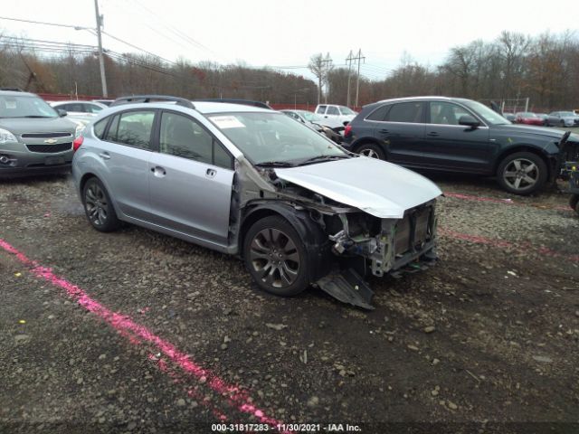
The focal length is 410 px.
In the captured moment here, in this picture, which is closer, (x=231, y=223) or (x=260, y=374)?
(x=260, y=374)

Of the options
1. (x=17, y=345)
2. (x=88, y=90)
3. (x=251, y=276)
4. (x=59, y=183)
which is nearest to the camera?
(x=17, y=345)

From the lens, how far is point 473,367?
2.81 m

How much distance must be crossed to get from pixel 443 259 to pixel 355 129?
17.7 ft

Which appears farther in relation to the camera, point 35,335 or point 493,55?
point 493,55

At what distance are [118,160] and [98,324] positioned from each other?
220cm

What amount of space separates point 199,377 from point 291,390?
24.2 inches

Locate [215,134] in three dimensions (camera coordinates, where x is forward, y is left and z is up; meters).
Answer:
(3.99, 0.72, 0.80)

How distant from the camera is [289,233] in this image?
3.45 m

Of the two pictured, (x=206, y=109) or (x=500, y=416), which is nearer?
(x=500, y=416)

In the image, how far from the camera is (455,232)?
18.1ft

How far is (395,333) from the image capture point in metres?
3.19

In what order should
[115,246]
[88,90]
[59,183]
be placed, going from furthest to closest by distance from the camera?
[88,90] → [59,183] → [115,246]

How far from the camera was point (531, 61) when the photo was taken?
6381 centimetres

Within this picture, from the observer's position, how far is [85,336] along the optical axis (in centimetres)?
314

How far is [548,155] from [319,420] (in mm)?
6926

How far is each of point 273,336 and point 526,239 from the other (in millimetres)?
3943

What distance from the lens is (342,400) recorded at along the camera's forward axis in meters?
2.51

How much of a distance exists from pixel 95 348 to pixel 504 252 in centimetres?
443

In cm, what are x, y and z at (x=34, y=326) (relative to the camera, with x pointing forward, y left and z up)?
(327, 203, -88)

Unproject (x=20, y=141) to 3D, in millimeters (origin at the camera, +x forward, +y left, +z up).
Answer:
(7930, 5206, 1461)

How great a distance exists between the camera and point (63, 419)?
2361mm

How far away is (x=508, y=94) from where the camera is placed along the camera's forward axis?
6506cm
